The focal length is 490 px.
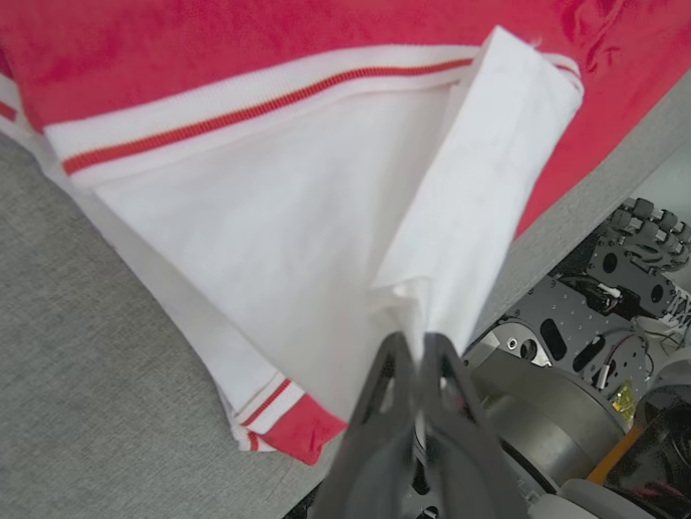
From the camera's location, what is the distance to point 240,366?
19.6 centimetres

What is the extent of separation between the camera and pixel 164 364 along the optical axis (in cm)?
19.5

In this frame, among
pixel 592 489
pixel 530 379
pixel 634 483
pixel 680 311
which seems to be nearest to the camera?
pixel 592 489

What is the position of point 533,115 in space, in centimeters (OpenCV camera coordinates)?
(5.3, -4.0, 13.4)

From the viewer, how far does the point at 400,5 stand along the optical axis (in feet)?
0.62

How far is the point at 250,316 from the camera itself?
14.9 centimetres

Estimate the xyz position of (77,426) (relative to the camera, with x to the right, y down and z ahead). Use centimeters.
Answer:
(-9.6, 6.1, 18.6)

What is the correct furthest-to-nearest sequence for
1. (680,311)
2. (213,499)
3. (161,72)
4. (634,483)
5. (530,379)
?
1. (680,311)
2. (530,379)
3. (634,483)
4. (213,499)
5. (161,72)

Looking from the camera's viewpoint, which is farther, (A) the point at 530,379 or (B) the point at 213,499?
(A) the point at 530,379

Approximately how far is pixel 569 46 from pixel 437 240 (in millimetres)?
160

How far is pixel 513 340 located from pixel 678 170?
467 millimetres

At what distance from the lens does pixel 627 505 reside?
9.39 inches

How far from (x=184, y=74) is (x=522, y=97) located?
3.91 inches

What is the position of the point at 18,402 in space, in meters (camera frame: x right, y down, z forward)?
(-0.110, 0.049, 0.177)

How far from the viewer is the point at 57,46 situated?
151 millimetres

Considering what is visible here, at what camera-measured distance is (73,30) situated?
15.2 centimetres

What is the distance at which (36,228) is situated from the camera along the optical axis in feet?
0.56

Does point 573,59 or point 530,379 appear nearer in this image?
point 573,59

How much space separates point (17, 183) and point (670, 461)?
389 mm

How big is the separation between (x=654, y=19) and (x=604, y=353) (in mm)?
457

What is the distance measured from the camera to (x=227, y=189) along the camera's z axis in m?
0.16

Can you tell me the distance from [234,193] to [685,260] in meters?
0.58

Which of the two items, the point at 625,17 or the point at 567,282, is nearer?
the point at 625,17
